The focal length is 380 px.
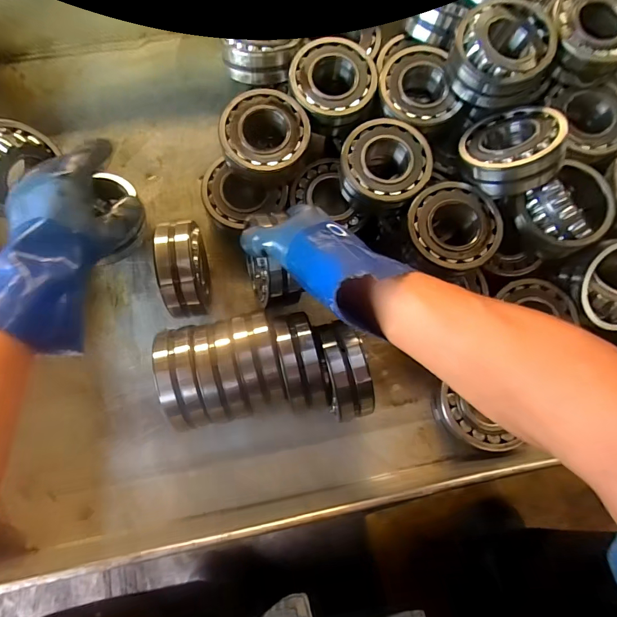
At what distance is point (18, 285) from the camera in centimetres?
32.6

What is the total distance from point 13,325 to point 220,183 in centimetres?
30.8

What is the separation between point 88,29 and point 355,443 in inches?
29.72

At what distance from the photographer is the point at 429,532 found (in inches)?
23.12

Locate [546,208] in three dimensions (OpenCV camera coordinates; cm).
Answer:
(29.2, -12.3, 47.9)

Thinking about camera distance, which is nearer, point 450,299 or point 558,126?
point 450,299

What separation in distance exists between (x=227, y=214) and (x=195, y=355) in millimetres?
216

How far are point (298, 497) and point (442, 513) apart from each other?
0.255 m

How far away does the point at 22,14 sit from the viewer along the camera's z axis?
1.879 feet

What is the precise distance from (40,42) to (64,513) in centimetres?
69.5

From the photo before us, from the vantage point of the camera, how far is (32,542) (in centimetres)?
44.4

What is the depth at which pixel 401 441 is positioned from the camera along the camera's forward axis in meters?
0.497

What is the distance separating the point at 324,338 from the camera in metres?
0.419

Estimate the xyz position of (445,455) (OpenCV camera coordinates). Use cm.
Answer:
(17.7, 19.0, 49.3)

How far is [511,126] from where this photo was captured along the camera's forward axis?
49.4 centimetres

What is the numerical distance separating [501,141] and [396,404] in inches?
14.36

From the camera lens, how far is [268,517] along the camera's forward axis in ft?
1.536

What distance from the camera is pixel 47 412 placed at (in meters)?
0.481

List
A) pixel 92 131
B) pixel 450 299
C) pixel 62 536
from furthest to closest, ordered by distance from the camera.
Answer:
pixel 92 131 → pixel 62 536 → pixel 450 299

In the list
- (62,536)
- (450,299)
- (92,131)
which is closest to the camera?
(450,299)

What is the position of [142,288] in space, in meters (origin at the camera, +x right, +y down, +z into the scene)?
(-0.232, -0.028, 0.528)

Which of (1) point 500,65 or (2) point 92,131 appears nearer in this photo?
(1) point 500,65

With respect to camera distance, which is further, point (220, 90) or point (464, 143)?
point (220, 90)
